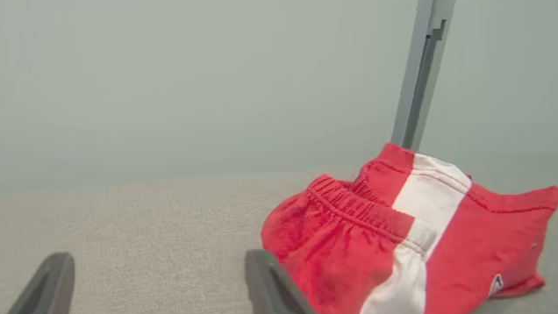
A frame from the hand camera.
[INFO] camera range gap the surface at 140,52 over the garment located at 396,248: 45.3 cm
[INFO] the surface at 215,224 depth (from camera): 36.8 cm
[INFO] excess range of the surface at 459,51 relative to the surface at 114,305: 64.1 cm
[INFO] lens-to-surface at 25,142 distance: 66.8 cm
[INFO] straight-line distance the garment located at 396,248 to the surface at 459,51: 73.3 cm
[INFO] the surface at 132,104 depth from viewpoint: 71.6 cm
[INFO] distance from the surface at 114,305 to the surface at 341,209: 15.3 cm
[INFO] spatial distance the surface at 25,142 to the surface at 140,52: 24.6 cm
